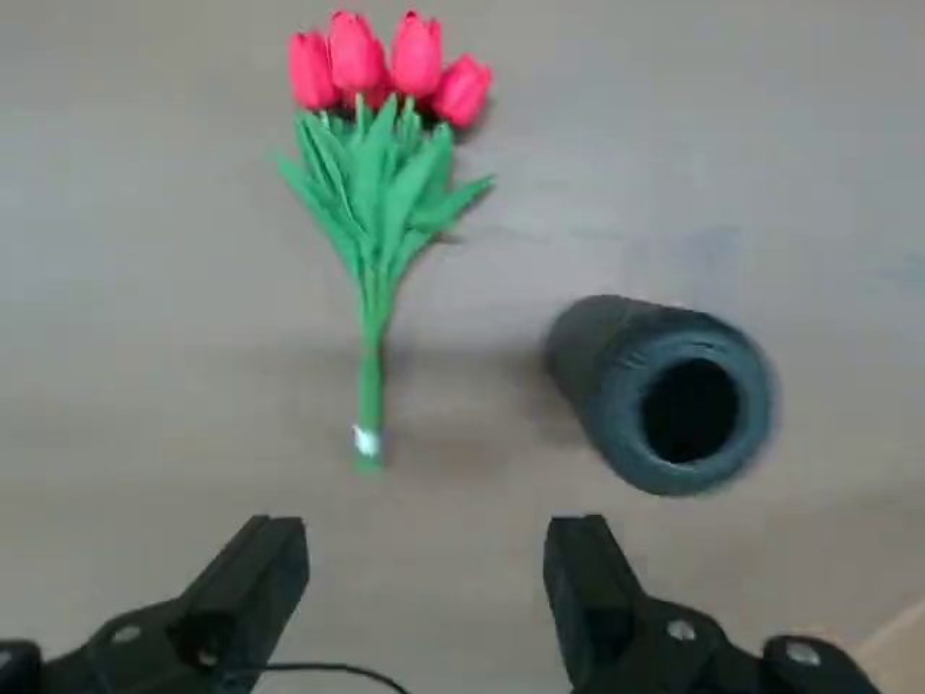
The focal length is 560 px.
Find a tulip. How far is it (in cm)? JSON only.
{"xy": [415, 51], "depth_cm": 34.1}
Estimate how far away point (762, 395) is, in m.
0.264
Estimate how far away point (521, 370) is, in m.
0.465
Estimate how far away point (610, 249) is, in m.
0.449
